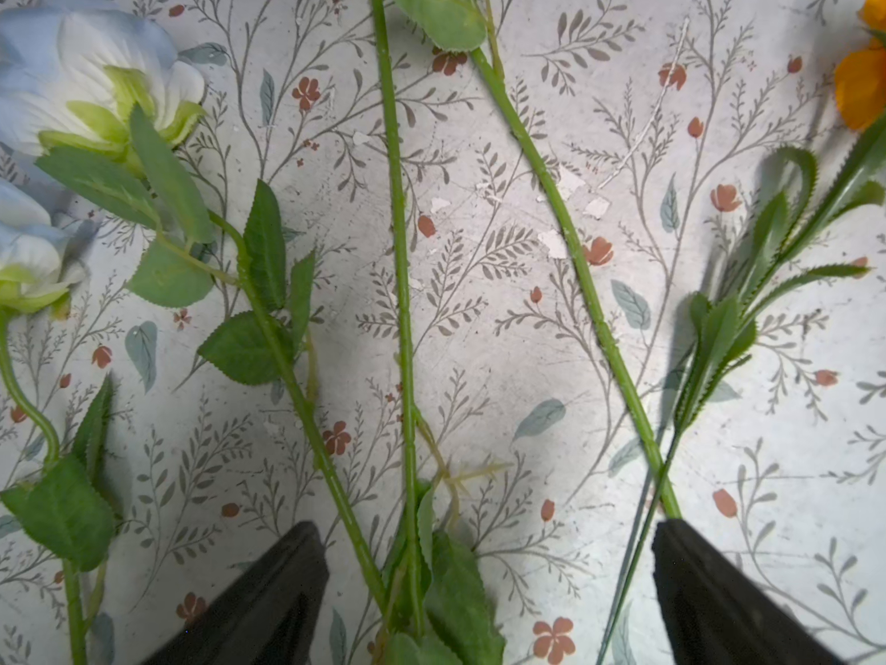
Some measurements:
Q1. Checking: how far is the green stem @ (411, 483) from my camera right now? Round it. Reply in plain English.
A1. That's 17 cm.

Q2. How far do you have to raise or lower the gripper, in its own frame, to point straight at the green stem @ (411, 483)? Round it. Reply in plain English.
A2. Shift 5 cm down.

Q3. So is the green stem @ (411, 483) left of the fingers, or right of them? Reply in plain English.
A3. The green stem @ (411, 483)? left.

